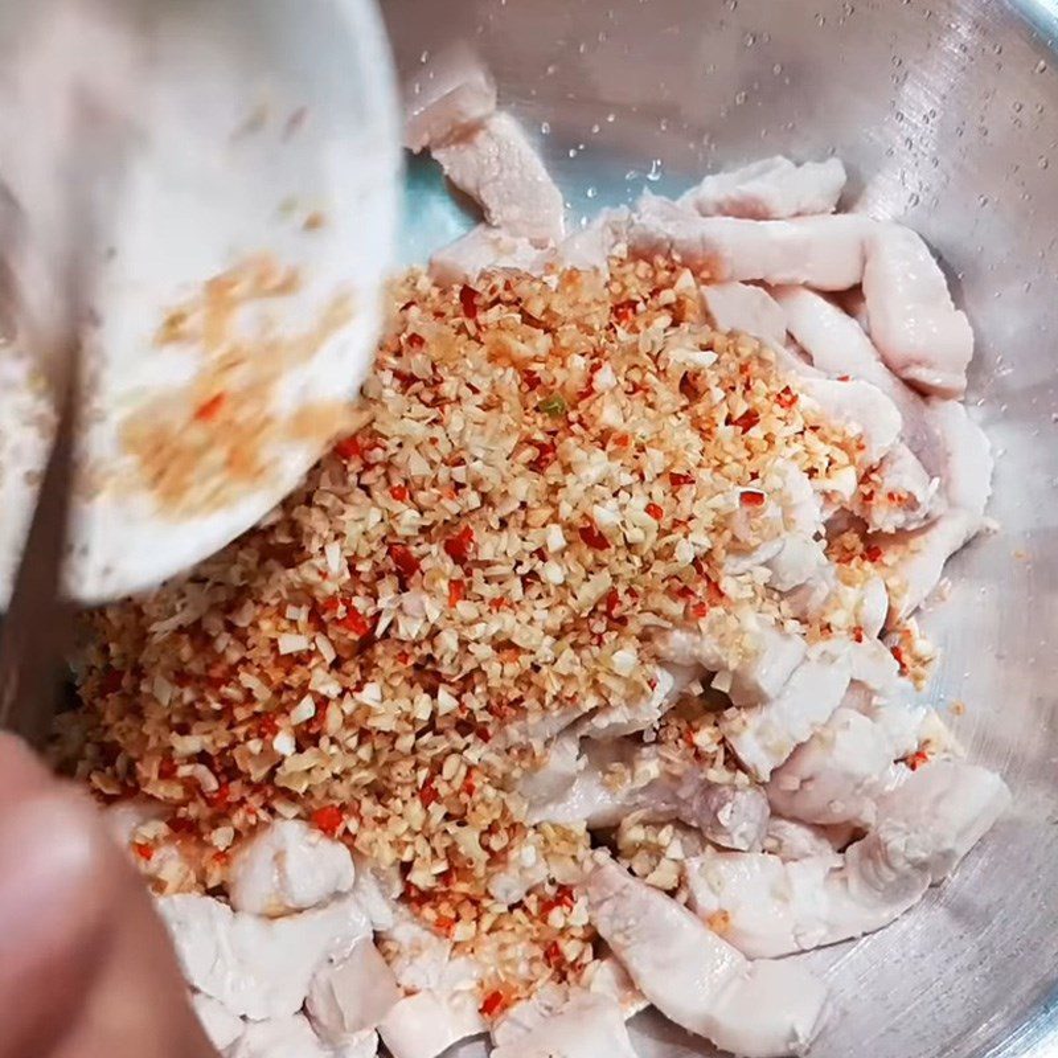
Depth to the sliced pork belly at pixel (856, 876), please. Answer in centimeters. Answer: I'd say 34.2cm.
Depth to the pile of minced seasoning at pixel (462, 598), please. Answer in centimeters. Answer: I'd say 31.6cm.
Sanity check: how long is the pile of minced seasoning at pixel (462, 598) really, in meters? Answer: 0.133m or so.
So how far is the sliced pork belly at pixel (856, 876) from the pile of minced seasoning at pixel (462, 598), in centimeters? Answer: About 8.8cm.
